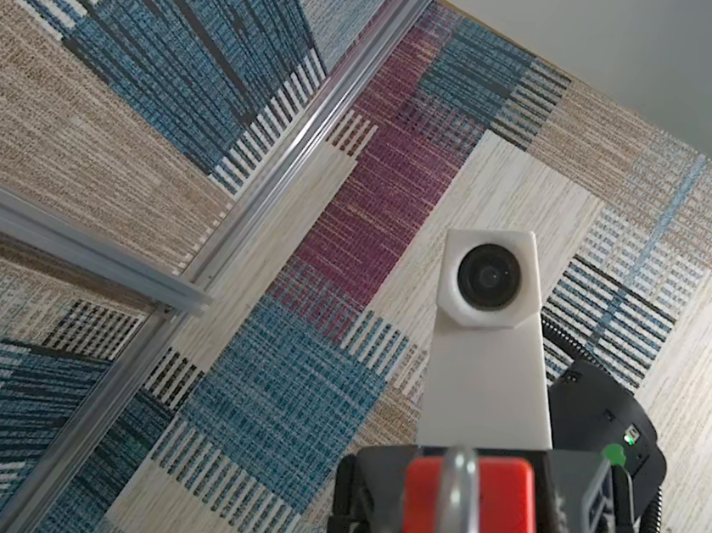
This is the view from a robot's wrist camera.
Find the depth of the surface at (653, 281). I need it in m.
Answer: approximately 0.712 meters
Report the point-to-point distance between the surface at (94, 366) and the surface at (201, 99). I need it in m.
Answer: approximately 0.355 meters
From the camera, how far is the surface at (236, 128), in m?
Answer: approximately 0.773 meters
